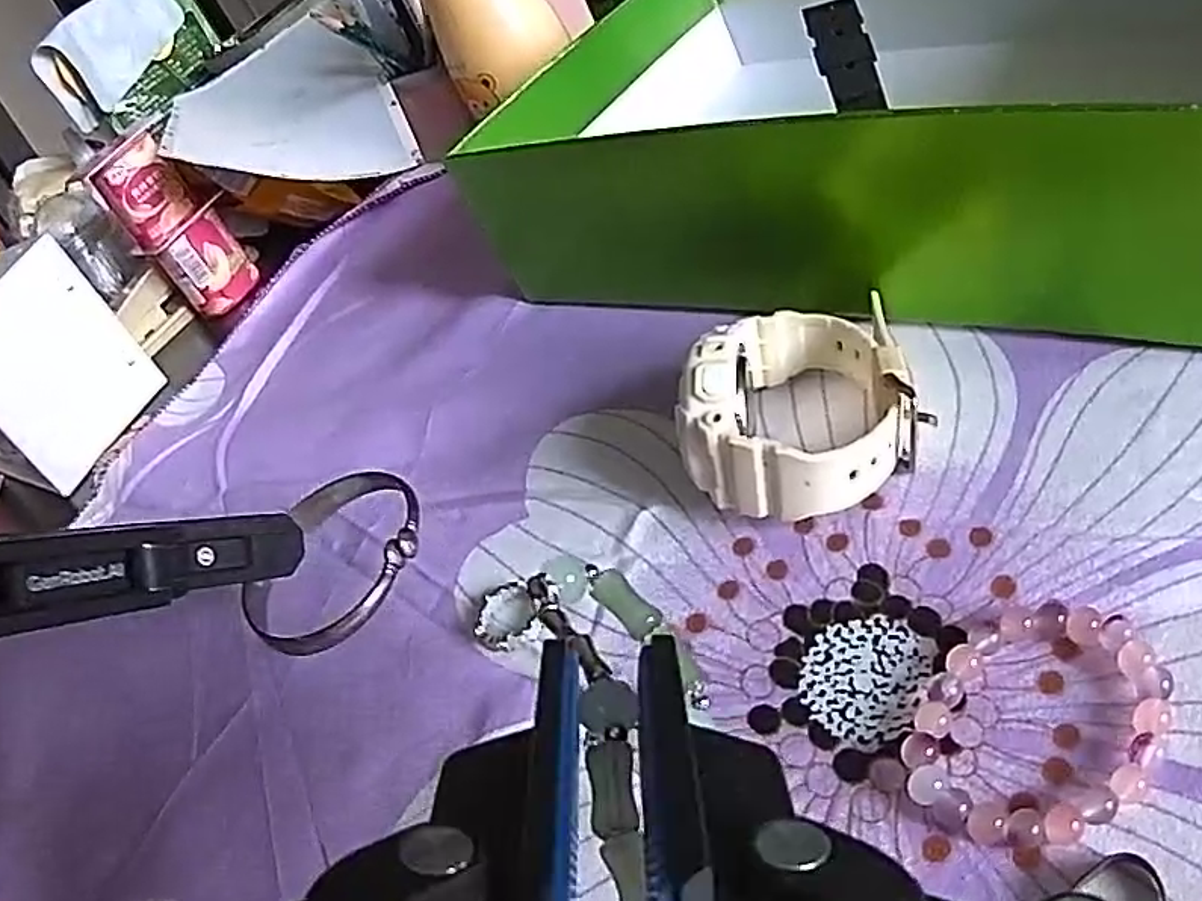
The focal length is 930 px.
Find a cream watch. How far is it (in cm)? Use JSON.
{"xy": [749, 473], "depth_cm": 22.7}
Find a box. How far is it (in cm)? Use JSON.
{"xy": [1051, 167], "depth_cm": 20.6}
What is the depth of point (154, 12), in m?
0.642
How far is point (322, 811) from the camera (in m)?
0.234
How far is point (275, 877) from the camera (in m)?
0.222
